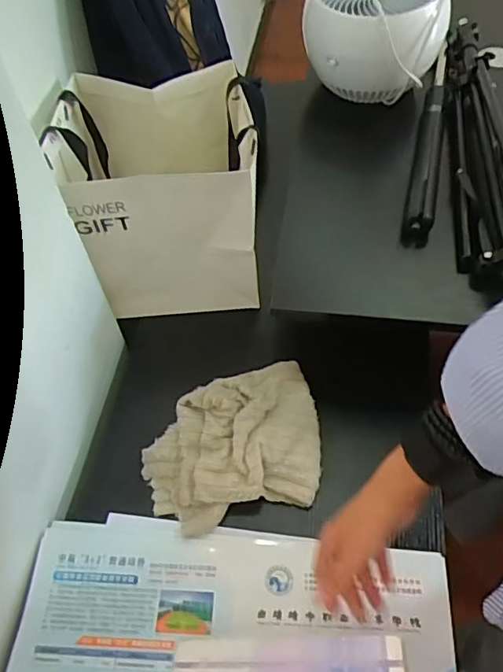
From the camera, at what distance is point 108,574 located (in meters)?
0.548

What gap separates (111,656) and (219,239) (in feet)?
1.483

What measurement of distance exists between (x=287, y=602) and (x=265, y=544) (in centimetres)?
5.9

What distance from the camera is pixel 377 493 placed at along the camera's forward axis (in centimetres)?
42.3

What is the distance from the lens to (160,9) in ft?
2.393

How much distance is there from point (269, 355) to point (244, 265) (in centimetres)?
16.3

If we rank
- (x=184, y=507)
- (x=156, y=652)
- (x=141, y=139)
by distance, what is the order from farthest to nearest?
1. (x=141, y=139)
2. (x=184, y=507)
3. (x=156, y=652)

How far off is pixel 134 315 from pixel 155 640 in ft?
1.299

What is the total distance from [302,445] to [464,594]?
0.283 metres

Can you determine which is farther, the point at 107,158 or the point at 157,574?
the point at 107,158

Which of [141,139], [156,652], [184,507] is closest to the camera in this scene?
[156,652]

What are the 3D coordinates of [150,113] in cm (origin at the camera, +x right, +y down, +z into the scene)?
(-13.4, -29.4, 71.1)

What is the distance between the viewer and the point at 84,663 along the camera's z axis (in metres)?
0.506

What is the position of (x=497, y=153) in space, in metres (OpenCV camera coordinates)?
(0.295, -0.219, 0.643)

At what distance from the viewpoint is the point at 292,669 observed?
16.51 inches

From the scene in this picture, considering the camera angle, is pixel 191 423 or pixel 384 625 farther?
pixel 191 423

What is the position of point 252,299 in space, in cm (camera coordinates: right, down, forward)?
(0.2, -5.0, 73.7)

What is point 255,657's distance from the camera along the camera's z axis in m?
0.435

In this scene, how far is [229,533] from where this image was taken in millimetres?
572

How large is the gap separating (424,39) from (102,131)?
0.449m

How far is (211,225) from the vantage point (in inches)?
24.77

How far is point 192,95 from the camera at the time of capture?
685 mm

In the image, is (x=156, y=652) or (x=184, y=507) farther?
(x=184, y=507)
